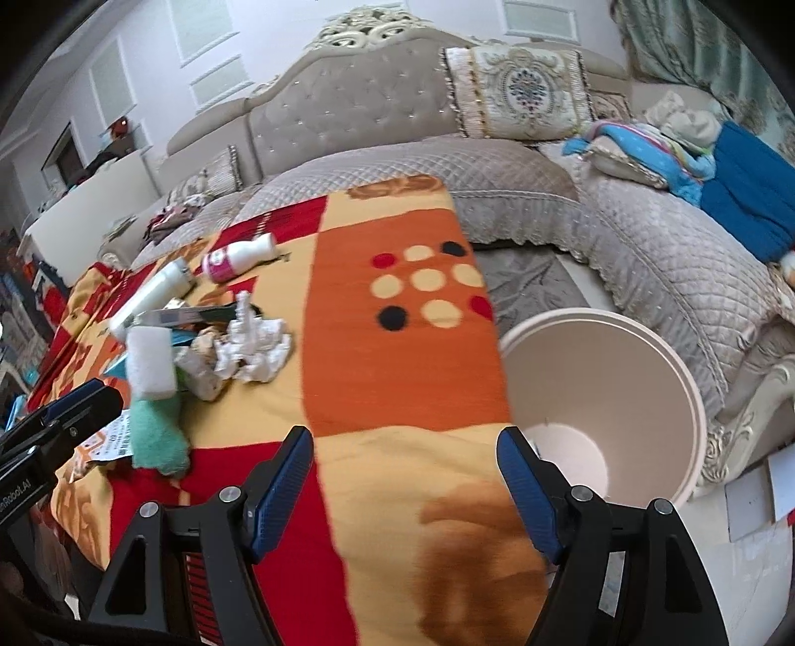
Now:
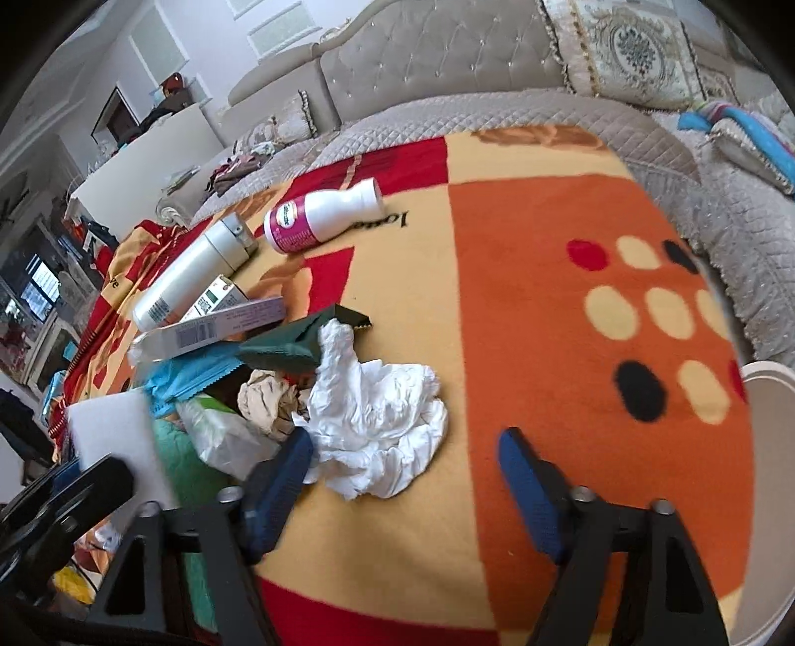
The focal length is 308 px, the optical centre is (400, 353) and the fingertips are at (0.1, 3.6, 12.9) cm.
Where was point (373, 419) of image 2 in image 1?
[253, 339]
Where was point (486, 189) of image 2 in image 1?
[339, 232]
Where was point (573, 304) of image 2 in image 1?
[365, 286]
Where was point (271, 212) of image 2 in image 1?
[207, 256]
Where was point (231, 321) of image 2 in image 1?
[187, 314]
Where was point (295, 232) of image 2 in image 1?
[222, 268]
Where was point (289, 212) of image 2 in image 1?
[219, 256]
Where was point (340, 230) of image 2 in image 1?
[250, 267]
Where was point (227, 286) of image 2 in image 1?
[180, 302]
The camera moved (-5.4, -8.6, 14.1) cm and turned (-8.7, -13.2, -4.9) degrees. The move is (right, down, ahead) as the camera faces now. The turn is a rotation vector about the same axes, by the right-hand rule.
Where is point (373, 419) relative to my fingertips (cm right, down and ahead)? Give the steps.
In image 1: (253, 339)
Lens distortion: small
With the camera's turn undone = (253, 339) rotated by (8.7, 13.2, 4.9) degrees = (334, 285)
Disparity in y = 285 - 419 = -134 px
Pixels from centre = 285 - 353 = -68 px
Depth = (focal length * move down - pixels from centre * move ahead) / disparity = (308 * (-8.6) - (-68) * 14.1) / (-134) = (-2648.8 - (-958.8)) / (-134) = -1690 / (-134) = 12.6 cm
Right of the camera = (x - centre x) * depth / focal length = (373 - 400) * 12.6 / 308 = -1.1 cm
Down from the camera = (y - centre y) * depth / focal length = (419 - 353) * 12.6 / 308 = 2.7 cm
Offset = (right, down, depth) - fingertips = (-1.1, 2.7, 12.6) - (0.1, 3.6, 12.9) = (-1.2, -0.9, -0.3) cm
Is that point where the fingertips would close? yes
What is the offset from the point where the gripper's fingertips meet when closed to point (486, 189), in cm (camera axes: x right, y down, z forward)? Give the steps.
In image 1: (339, 232)
Lens distortion: too large to triangulate
Depth ≈ 23.9 cm
Right of the camera ≈ 7.7 cm
Down from the camera ≈ -14.7 cm
Offset = (right, down, depth) - fingertips = (7.7, -14.7, 23.9) - (0.1, 3.6, 12.9) = (7.6, -18.3, 11.0) cm
Is that point where the fingertips would close? no
